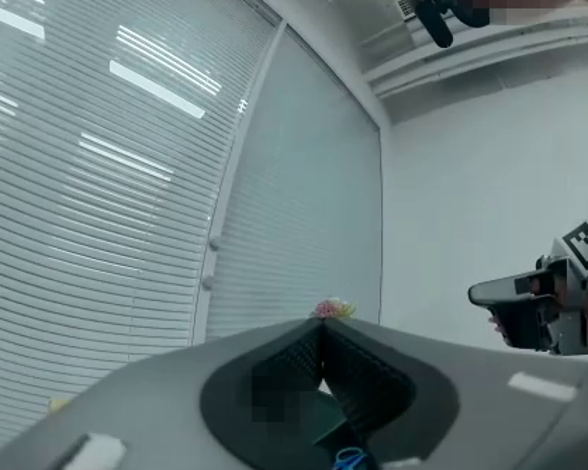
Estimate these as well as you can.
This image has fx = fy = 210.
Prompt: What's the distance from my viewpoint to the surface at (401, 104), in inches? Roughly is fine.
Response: Somewhere near 70 inches.

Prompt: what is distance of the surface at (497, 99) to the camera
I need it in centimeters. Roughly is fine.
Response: That's 108 centimeters.

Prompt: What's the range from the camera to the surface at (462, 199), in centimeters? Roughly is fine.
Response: About 116 centimeters.

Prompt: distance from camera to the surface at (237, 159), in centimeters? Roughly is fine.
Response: The depth is 65 centimeters.

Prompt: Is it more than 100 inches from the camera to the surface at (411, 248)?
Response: nope

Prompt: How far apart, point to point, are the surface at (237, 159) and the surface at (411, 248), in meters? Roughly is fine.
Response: Roughly 1.24 meters.

